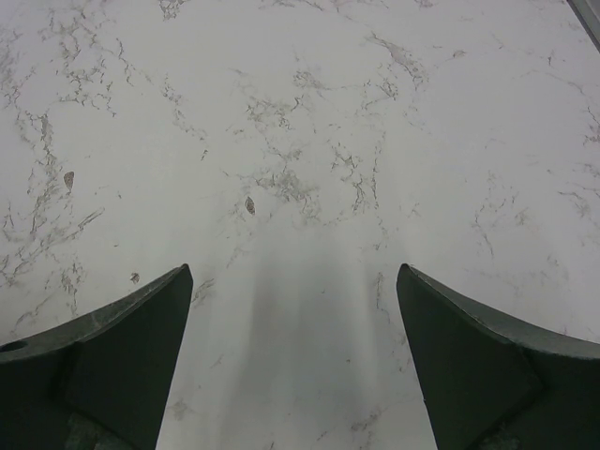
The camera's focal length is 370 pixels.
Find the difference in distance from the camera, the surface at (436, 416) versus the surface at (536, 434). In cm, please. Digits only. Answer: 4.4
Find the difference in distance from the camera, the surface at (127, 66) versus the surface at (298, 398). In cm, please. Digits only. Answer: 12.8
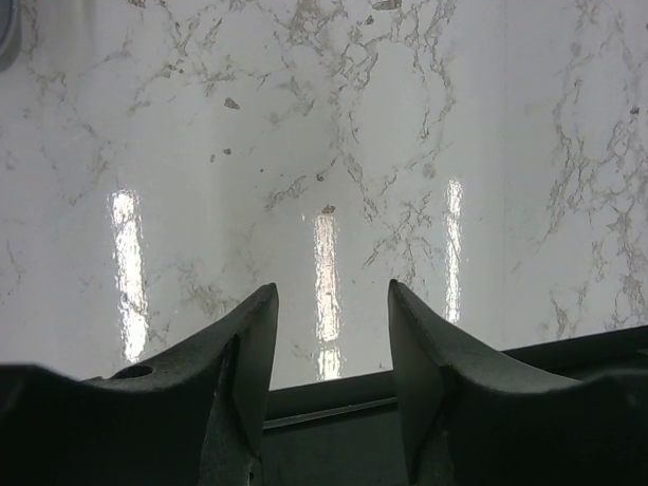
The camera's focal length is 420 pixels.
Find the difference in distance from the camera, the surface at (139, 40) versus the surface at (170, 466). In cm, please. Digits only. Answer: 21.3
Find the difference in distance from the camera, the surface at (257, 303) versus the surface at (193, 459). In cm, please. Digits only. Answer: 5.7
